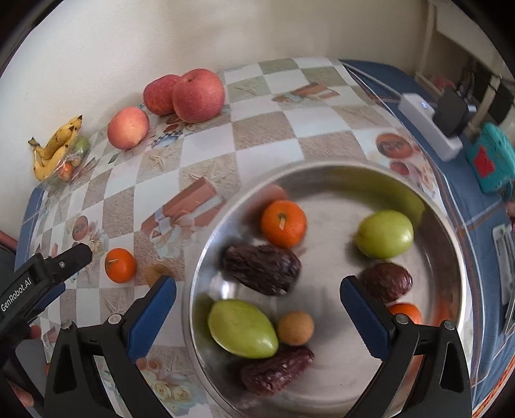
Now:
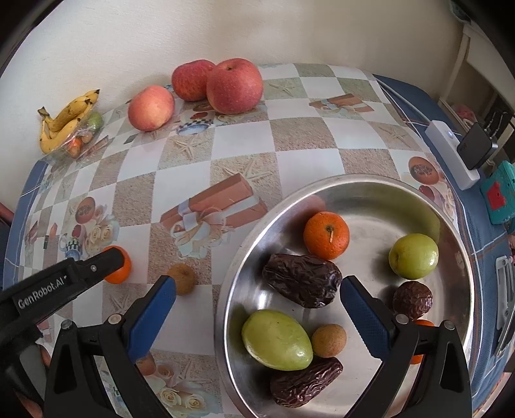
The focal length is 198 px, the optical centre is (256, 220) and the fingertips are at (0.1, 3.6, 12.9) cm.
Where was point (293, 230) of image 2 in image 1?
[252, 222]
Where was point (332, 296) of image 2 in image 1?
[289, 282]
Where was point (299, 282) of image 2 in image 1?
[254, 271]
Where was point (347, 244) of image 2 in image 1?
[303, 229]
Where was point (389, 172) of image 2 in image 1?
[353, 152]
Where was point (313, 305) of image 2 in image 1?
[272, 292]
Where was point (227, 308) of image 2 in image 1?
[190, 300]
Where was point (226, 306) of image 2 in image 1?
[189, 299]
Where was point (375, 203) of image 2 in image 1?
[338, 185]
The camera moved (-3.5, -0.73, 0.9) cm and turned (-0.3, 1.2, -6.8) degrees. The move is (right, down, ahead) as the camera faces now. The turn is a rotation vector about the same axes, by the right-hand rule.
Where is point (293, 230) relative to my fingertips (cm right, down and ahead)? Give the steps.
In image 1: (252, 222)
Lens distortion: small
With the camera's turn undone = (252, 222) rotated by (0.3, -1.2, 6.8) degrees = (248, 220)
Shift in x = 248 - 293 = -45 px
Pixels from centre = 248 - 256 = -8 px
Depth = (focal length * move right - pixels from centre * move ahead) / shift = (198 * (-3.5) - (-8) * 0.9) / (-45) = (-693 - (-7.2)) / (-45) = -685.8 / (-45) = 15.2 cm
Right of the camera = (x - centre x) * depth / focal length = (293 - 256) * 15.2 / 198 = 2.8 cm
Down from the camera = (y - centre y) * depth / focal length = (230 - 220) * 15.2 / 198 = 0.8 cm
Offset = (right, down, depth) - fingertips = (2.8, 0.8, 15.2) - (0.1, 3.6, 12.9) = (2.7, -2.8, 2.3) cm
Would closing now pinch that exact spot? no
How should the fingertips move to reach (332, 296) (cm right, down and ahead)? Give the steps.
In image 1: (289, 282)
Lens distortion: too large to triangulate
Depth ≈ 11.3 cm
Right of the camera ≈ 4.8 cm
Down from the camera ≈ 4.8 cm
Offset = (right, down, depth) - fingertips = (4.8, 4.8, 11.3) - (0.1, 3.6, 12.9) = (4.7, 1.2, -1.6) cm
Would closing now pinch that exact spot? maybe
